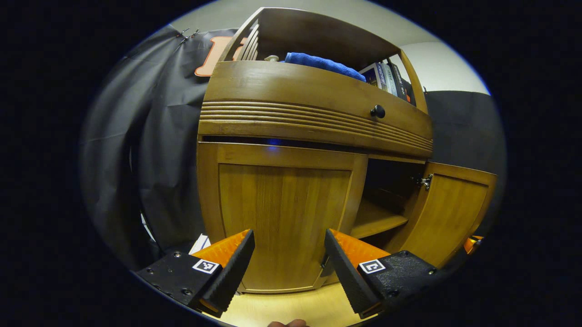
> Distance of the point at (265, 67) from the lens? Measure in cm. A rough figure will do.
16 cm
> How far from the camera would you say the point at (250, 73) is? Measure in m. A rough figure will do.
0.16 m
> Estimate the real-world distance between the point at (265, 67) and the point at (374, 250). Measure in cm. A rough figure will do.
27 cm
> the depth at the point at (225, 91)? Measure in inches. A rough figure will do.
6 in
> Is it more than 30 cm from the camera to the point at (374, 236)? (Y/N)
Y
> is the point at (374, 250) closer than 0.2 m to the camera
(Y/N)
Y
